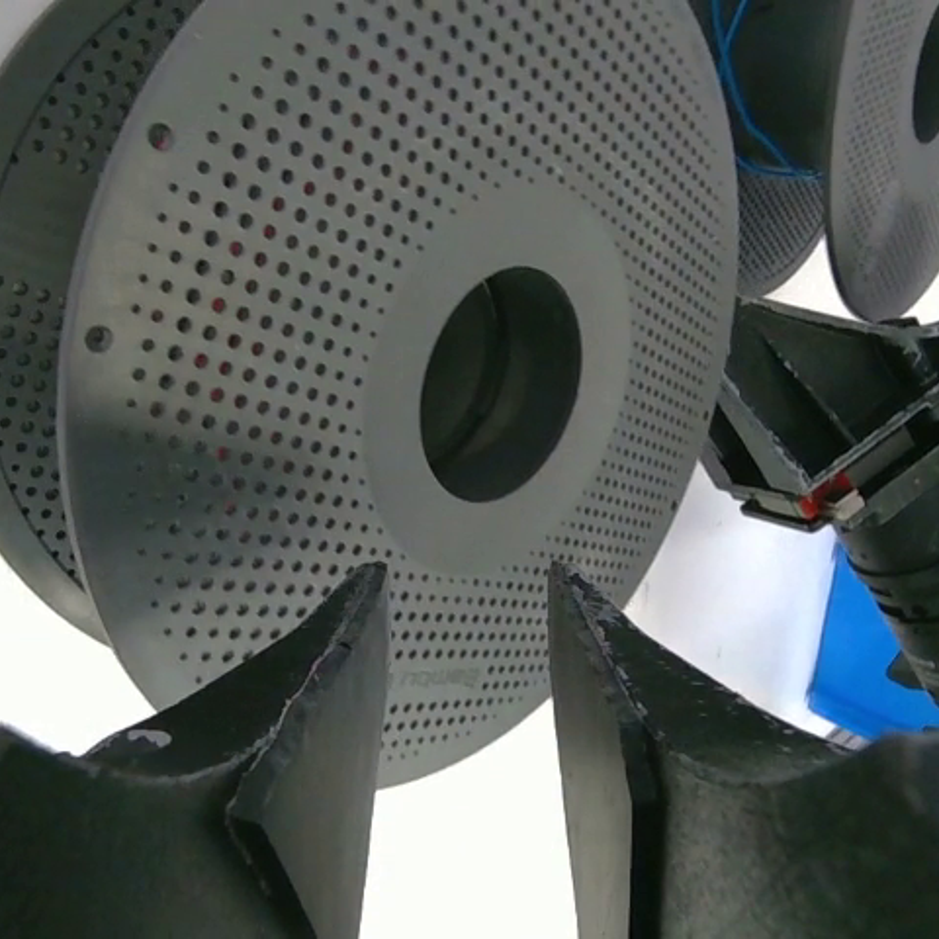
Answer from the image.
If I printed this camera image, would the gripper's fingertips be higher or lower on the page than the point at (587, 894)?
Higher.
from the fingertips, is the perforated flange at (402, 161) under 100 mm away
Yes.
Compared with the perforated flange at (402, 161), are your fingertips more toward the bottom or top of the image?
Bottom.
